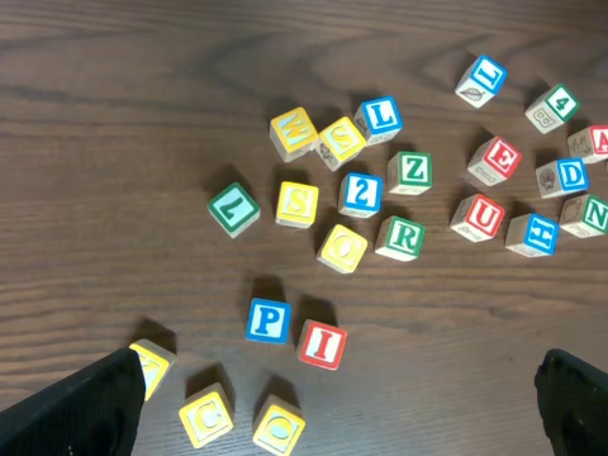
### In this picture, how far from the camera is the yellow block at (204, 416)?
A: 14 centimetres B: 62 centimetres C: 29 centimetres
C

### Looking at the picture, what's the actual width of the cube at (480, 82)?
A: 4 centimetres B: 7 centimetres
A

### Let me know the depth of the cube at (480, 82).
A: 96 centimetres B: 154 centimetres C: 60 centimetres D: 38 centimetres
D

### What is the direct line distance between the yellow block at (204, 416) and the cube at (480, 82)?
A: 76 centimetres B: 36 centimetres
B

